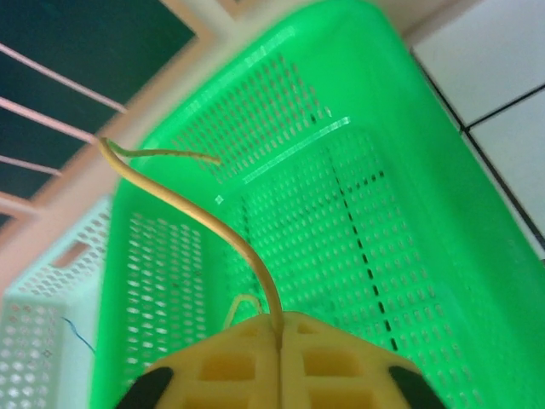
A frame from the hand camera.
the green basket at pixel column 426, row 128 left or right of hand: right
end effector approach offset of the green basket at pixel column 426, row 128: 0.080 m
